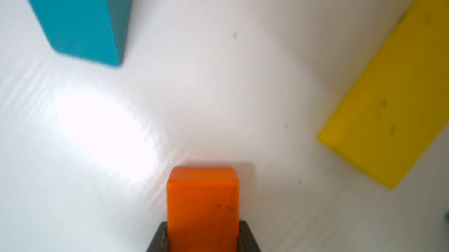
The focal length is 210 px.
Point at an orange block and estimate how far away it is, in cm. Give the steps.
Location: (203, 190)
Endpoints: (169, 236), (237, 236)
Size in the image = 237 - 169 = 68 px
Actual size ~ 2.7 cm
Depth = focal length * actual size / size in the image = 210 * 2.7 / 68 = 8.3 cm
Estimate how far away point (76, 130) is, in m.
0.090
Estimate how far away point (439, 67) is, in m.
0.076
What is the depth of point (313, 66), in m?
0.088
